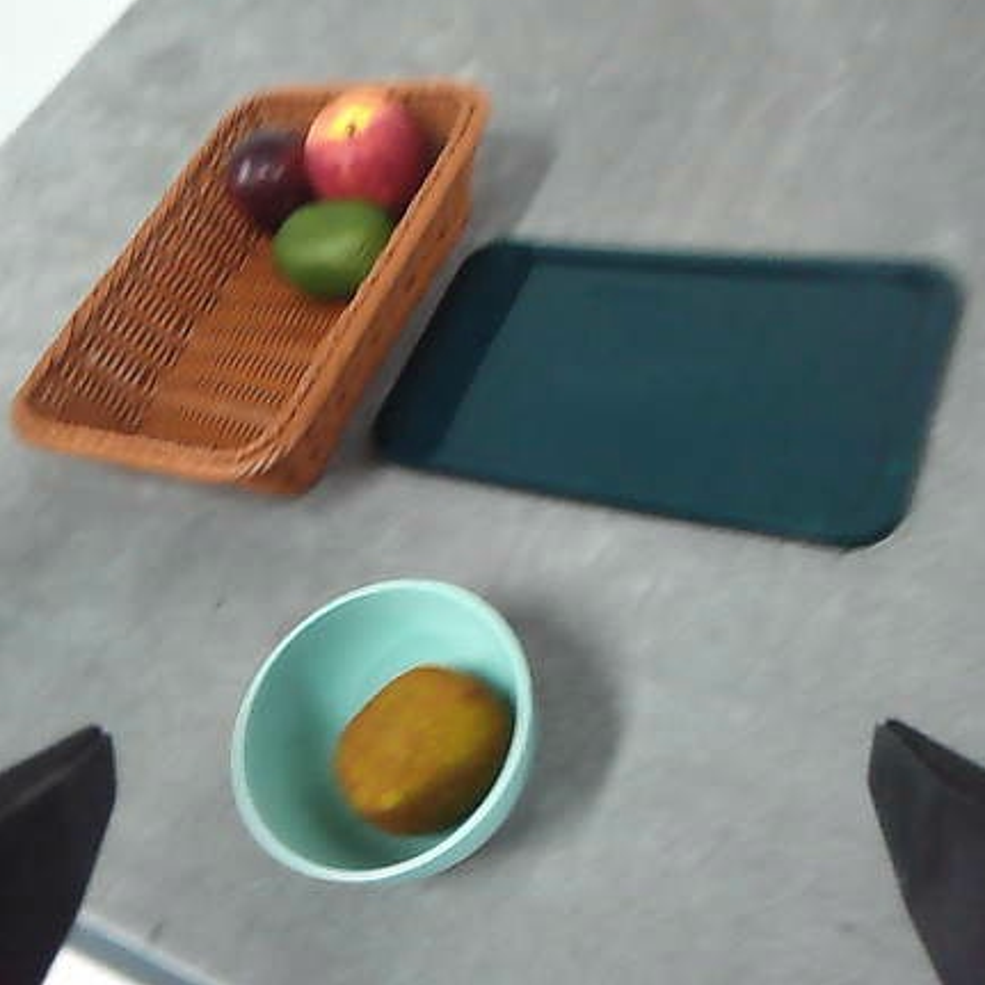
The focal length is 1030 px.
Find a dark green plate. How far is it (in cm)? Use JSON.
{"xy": [739, 391], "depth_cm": 48.7}
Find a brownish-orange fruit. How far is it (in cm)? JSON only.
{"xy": [419, 757], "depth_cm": 39.3}
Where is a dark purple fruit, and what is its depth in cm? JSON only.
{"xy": [268, 158], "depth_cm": 60.6}
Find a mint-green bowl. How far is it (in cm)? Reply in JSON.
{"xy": [389, 627], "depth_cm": 43.4}
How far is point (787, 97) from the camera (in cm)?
59.7
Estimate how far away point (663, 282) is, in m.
0.544
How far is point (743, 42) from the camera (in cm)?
64.1
